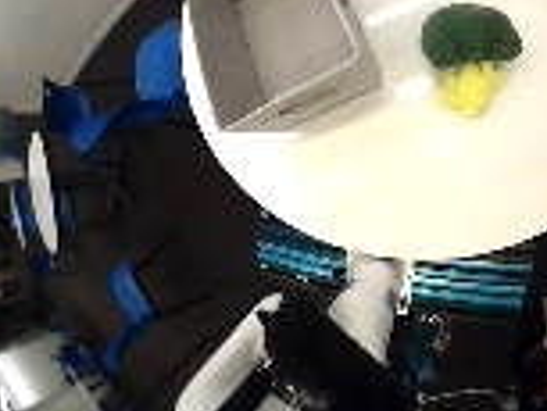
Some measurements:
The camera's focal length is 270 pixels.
point (x=420, y=305) camera depth (centimeters): 49.8
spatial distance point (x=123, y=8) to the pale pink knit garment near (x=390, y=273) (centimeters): Not in this picture.
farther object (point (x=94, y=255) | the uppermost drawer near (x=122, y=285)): Not in frame.
can see the grey rectangular container: YES.
the round white table near (x=534, y=159) camera range (centimeters): 27.4
point (x=216, y=112) depth from viewpoint (centimeters): 38.9
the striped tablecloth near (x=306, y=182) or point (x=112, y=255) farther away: Not in view.
yellow stalk pixel: (x=470, y=94)
